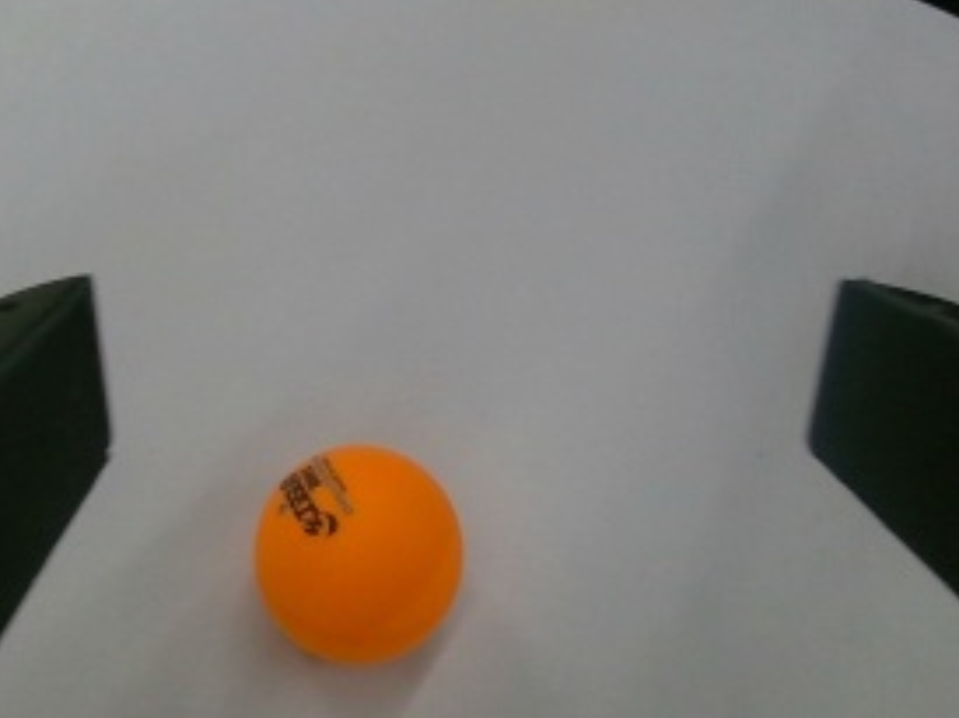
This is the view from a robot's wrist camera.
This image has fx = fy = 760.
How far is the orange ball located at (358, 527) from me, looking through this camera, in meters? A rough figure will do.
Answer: I'd estimate 0.13 meters.
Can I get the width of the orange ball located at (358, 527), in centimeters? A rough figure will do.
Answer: 4 centimeters
